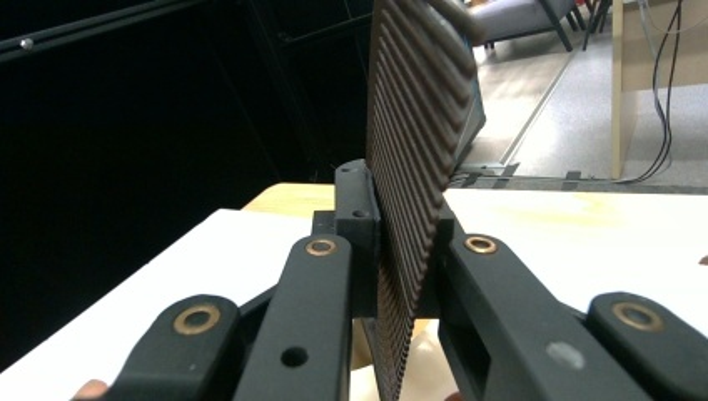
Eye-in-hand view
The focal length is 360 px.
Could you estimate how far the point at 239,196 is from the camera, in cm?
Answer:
Its depth is about 131.8 centimetres.
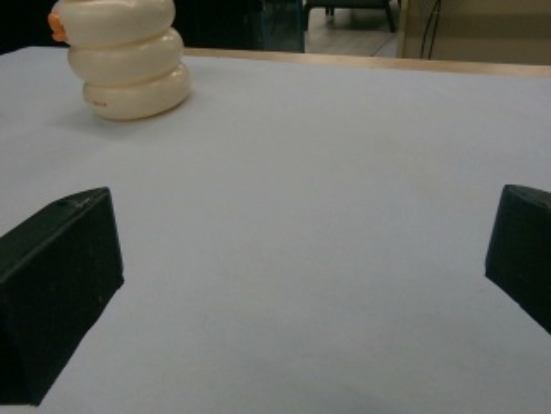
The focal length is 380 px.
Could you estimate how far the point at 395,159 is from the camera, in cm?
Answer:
Its depth is about 25.1 centimetres.
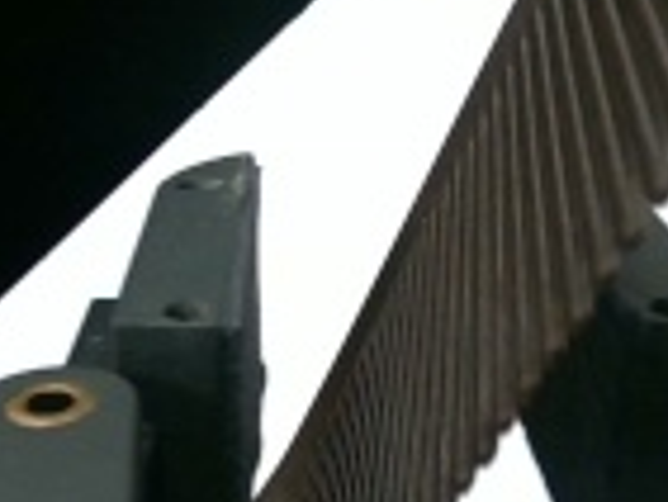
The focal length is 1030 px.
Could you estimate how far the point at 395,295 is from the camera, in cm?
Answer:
Its depth is about 9.3 centimetres.
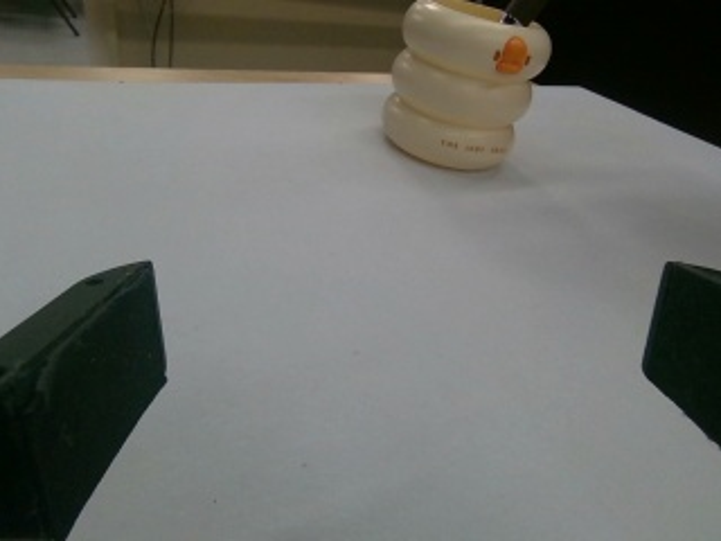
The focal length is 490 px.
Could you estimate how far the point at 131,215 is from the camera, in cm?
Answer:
Its depth is about 23.6 centimetres.
